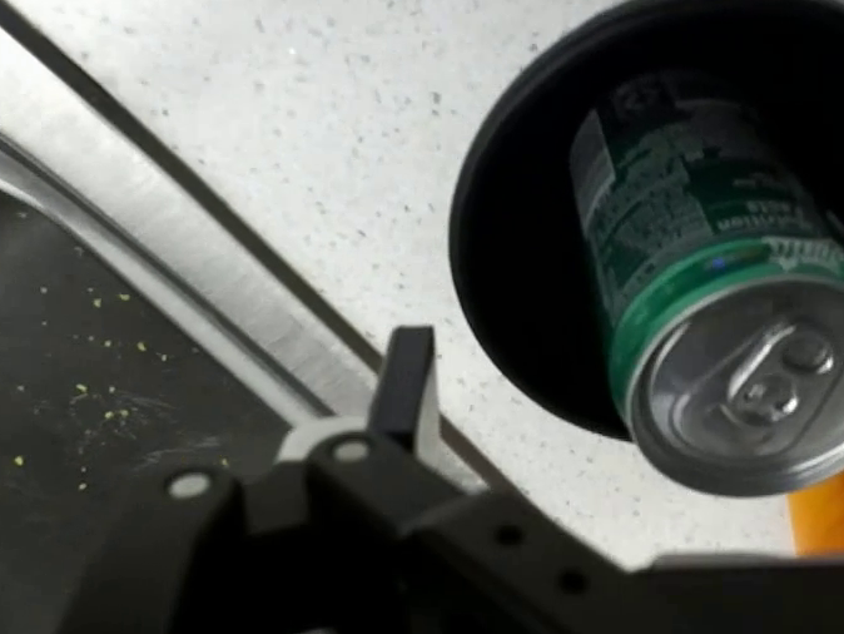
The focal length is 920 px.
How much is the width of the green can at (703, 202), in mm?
My estimate is 54 mm.
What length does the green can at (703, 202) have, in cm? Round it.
About 10 cm, I think.
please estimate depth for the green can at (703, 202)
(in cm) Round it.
About 19 cm from the camera.
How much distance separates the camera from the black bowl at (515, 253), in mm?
About 250 mm.
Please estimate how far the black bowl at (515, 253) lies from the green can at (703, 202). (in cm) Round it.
Just about 7 cm.
